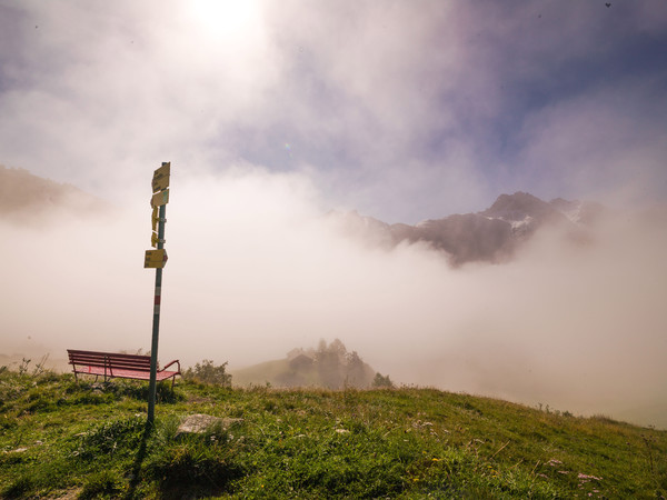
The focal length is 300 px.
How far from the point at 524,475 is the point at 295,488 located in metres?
4.50

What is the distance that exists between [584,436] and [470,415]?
5.26 meters

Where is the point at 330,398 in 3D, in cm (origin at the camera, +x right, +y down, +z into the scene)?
(-12, 628, 1256)

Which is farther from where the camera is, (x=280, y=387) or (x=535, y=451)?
(x=280, y=387)

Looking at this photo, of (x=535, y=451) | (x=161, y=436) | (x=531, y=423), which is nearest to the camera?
(x=161, y=436)

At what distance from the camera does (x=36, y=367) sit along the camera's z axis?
12461mm

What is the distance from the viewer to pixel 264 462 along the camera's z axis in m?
5.57

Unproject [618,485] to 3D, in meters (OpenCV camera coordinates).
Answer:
(7.91, 6.53, 8.23)

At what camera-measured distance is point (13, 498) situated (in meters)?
4.92

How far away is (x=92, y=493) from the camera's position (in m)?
4.95

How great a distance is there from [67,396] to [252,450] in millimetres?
8056

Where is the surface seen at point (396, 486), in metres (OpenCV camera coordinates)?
(1.07, 4.04, 5.07)

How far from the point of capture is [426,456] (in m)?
5.93

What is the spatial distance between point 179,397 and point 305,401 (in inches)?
182

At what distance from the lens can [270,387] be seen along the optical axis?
13.3 m

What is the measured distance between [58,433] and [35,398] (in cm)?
391

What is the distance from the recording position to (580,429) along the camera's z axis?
13992 mm

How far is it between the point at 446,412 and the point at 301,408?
22.1ft

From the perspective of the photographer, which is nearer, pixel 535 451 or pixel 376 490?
pixel 376 490

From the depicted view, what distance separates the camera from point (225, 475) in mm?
5234

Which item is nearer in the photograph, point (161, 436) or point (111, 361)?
point (161, 436)

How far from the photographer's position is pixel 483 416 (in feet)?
43.9

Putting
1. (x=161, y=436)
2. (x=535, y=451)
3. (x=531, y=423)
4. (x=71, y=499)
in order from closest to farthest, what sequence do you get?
(x=71, y=499) → (x=161, y=436) → (x=535, y=451) → (x=531, y=423)
